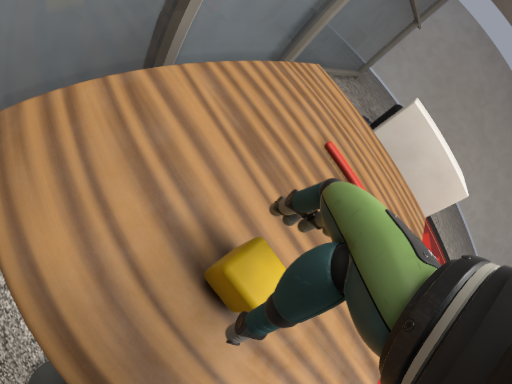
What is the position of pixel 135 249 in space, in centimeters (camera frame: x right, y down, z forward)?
(-12.4, 5.9, 21.9)

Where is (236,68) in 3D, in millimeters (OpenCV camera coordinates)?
(-41, -262, 458)

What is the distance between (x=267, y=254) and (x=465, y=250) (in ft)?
21.515

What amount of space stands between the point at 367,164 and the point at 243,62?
0.407 meters

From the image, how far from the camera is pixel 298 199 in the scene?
16.7 centimetres

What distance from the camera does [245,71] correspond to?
0.470 m

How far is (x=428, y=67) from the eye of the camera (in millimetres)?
4685

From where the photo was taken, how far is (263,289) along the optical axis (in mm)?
211

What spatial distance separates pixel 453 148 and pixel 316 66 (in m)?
7.045

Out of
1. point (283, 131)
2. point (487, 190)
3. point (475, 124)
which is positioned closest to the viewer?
point (283, 131)

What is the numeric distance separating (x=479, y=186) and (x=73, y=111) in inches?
325.95

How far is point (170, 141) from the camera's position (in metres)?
0.298

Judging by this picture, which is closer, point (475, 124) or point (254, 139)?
point (254, 139)

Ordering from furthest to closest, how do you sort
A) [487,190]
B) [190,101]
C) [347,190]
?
[487,190]
[190,101]
[347,190]

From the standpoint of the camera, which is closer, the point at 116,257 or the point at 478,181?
the point at 116,257

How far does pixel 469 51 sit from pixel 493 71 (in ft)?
2.808

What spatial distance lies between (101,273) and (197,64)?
386 mm

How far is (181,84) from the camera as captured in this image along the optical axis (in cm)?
35.4

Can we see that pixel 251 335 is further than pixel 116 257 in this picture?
No

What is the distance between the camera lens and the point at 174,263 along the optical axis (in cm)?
23.6

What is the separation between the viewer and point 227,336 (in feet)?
0.474

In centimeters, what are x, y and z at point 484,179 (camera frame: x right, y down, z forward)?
(669.2, -36.6, 467.2)

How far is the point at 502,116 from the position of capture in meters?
3.689
